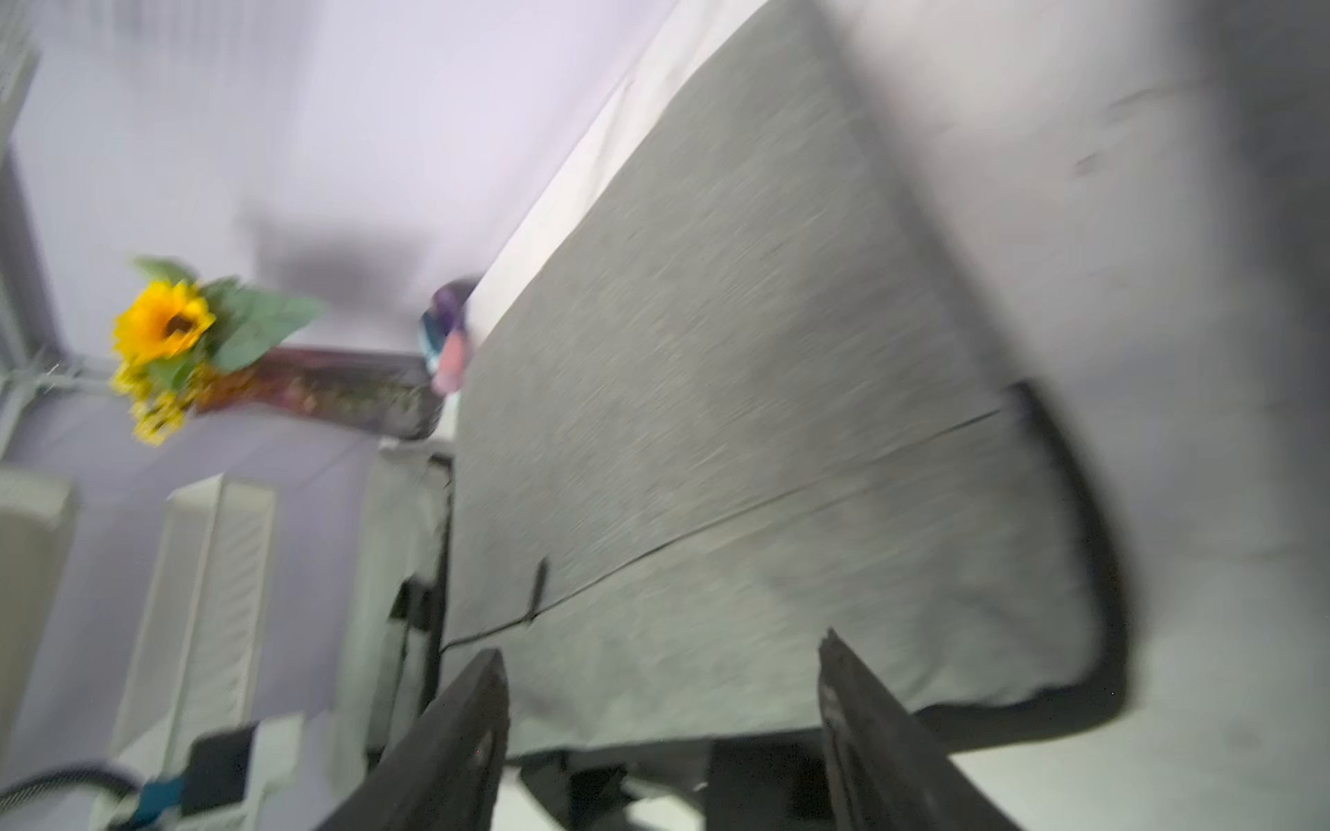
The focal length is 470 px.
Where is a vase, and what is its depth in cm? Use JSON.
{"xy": [367, 390], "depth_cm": 54.9}
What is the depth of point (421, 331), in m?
0.631
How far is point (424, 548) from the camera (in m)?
0.456
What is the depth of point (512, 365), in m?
0.351
